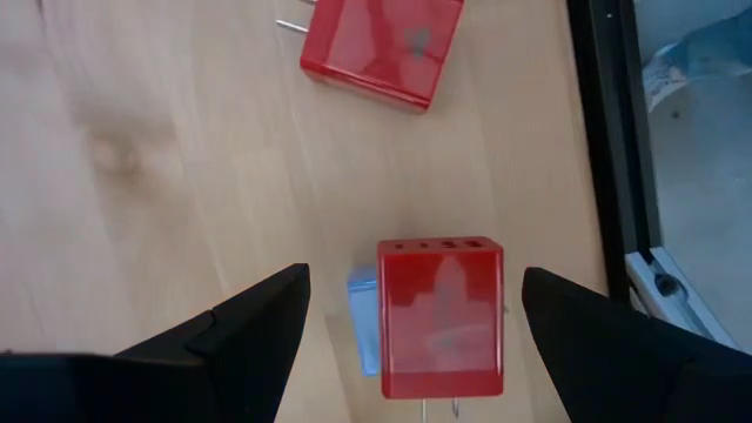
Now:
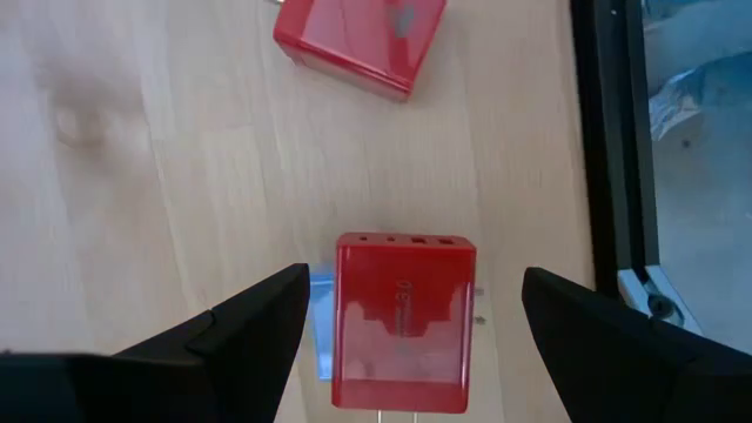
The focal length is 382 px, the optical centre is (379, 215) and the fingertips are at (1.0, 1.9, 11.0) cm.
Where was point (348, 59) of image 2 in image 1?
[370, 81]
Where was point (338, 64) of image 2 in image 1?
[361, 86]
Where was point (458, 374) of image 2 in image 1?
[494, 361]
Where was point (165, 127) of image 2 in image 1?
[197, 151]
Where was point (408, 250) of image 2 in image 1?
[440, 255]
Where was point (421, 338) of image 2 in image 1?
[457, 332]
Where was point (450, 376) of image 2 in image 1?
[486, 363]
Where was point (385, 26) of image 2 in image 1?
[403, 47]
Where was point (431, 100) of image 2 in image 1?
[445, 109]
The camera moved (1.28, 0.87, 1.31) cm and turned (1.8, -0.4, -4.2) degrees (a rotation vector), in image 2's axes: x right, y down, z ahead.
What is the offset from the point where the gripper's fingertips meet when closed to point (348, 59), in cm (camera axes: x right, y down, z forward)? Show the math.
Match in image 1: (370, 81)
Lens distortion: small
With the camera's turn undone = (370, 81) rotated by (-1.8, 0.4, 4.2) degrees = (382, 94)
Disparity in y = 94 - 59 = 35 px
Pixels from centre = 94 - 215 = -121 px
Depth = (focal length * move down - pixels from centre * move ahead) / disparity = (382 * 0.87 - (-121) * 1.31) / 35 = (332.34 - (-158.51)) / 35 = 490.85 / 35 = 14.0 cm
Right of the camera = (x - centre x) * depth / focal length = (348 - 379) * 14.0 / 382 = -1.1 cm
Down from the camera = (y - centre y) * depth / focal length = (59 - 215) * 14.0 / 382 = -5.7 cm
From the fingertips = (right, down, depth) - fingertips = (-1.1, -5.7, 14.0) - (1.0, 1.9, 11.0) = (-2.1, -7.6, 3.0) cm
If I closed now, would that point be between the fingertips? no
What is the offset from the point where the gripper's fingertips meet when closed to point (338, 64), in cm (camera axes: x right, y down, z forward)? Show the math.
Match in image 1: (361, 86)
Lens distortion: small
With the camera's turn undone = (361, 86) rotated by (-1.8, 0.4, 4.2) degrees = (373, 98)
Disparity in x = 373 - 338 = 35 px
Pixels from centre = 373 - 379 = -6 px
Depth = (focal length * move right - pixels from centre * move ahead) / disparity = (382 * 1.28 - (-6) * 1.31) / 35 = (488.96 - (-7.86)) / 35 = 496.82 / 35 = 14.2 cm
Right of the camera = (x - centre x) * depth / focal length = (338 - 379) * 14.2 / 382 = -1.5 cm
Down from the camera = (y - centre y) * depth / focal length = (64 - 215) * 14.2 / 382 = -5.6 cm
From the fingertips = (right, down, depth) - fingertips = (-1.5, -5.6, 14.2) - (1.0, 1.9, 11.0) = (-2.5, -7.5, 3.2) cm
If I closed now, would that point be between the fingertips? no
